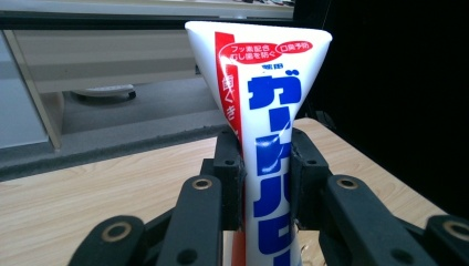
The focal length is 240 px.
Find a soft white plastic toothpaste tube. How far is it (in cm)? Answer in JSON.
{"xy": [259, 61], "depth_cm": 8.6}
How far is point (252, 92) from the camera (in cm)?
8.6
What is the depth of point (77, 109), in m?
1.657
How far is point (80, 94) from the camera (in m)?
1.818
